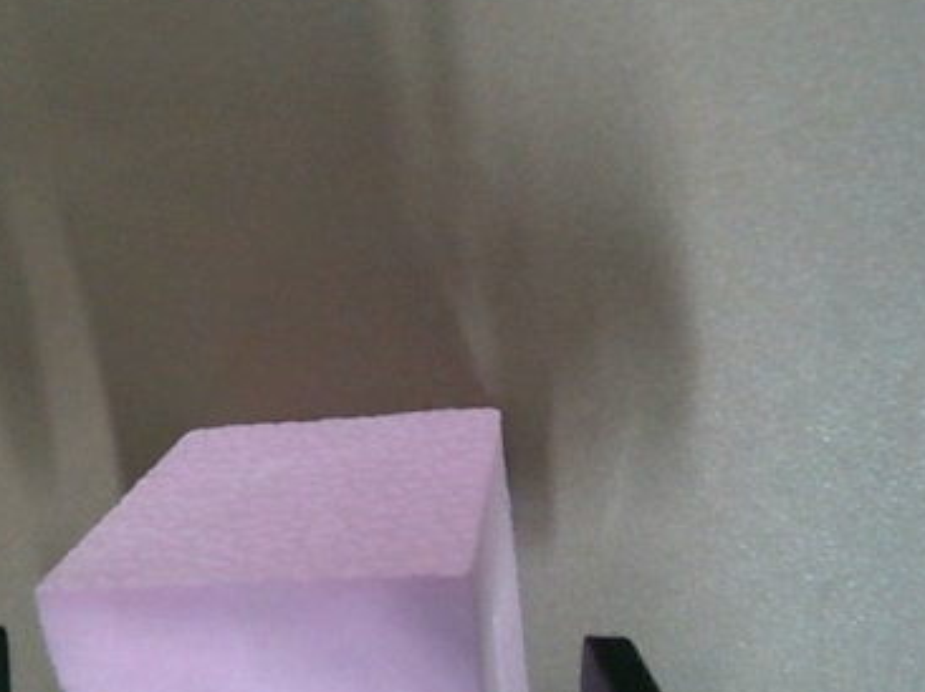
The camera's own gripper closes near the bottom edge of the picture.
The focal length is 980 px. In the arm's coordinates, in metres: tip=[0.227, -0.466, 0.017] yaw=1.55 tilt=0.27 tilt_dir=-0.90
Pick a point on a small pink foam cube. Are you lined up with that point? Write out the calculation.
Small pink foam cube: at (304, 688)
Spot straight below the gripper: (297, 686)
Offset right in the picture ≈ 0.012 m
Offset up in the picture ≈ 0.026 m
Picture right, in the arm's axes = (cos(yaw), sin(yaw)) = (cos(1.55), sin(1.55)) = (0.021, 1.000)
Picture up, in the arm's axes = (-sin(yaw), cos(yaw)) = (-1.000, 0.021)
Move = offset right × picture right + offset up × picture up = 0.012 × (0.021, 1.000) + 0.026 × (-1.000, 0.021) = (-0.026, 0.013) m
Target = tip + move = (0.227, -0.466) + (-0.026, 0.013) = (0.201, -0.453) m
Distance to move = √((-0.026)² + 0.013²) = 0.029 m
Lined up (within 0.02 m)? 0.029 ≥ 0.02, so no
